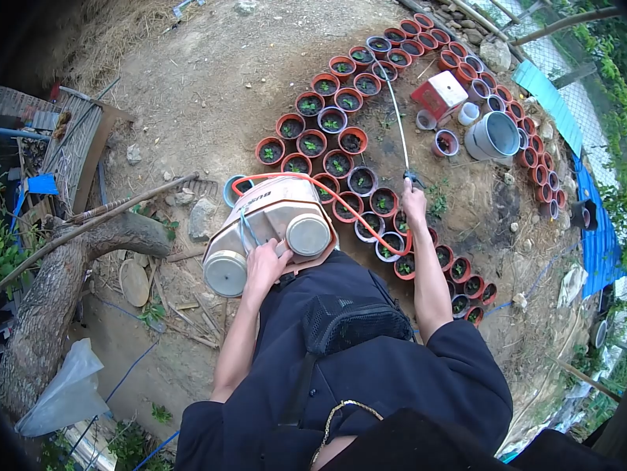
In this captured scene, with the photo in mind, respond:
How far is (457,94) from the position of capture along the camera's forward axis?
1.07m

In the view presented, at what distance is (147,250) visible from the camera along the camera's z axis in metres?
1.27

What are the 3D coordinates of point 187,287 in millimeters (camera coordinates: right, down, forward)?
(-850, 339, 1443)

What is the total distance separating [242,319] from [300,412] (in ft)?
0.93

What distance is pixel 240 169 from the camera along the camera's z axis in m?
1.46

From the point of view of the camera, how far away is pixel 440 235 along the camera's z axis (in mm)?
1429

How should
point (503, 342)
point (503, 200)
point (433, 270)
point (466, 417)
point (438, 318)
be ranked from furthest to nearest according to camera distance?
point (503, 342) > point (503, 200) > point (433, 270) > point (438, 318) > point (466, 417)

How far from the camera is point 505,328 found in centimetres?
151.2

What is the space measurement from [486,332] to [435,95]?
1.87 metres

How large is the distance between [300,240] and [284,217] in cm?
7.0

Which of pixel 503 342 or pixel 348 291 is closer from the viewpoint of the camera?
pixel 348 291

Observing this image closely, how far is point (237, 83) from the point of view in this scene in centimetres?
137.2

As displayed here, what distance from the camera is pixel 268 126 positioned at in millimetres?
1427

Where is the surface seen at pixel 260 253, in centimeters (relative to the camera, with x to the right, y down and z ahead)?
(-11.9, 3.9, 53.8)

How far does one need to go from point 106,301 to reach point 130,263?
23.39 inches

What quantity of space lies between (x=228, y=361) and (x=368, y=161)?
1.33 metres

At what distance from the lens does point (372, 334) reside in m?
0.35

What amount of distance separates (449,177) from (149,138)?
2.21 m

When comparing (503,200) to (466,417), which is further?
(503,200)

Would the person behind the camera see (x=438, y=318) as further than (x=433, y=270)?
No

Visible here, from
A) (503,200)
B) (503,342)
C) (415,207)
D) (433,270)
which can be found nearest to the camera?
(433,270)

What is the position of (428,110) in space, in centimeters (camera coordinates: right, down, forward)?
(71.7, -80.1, 126.4)

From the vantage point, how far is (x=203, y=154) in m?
1.44
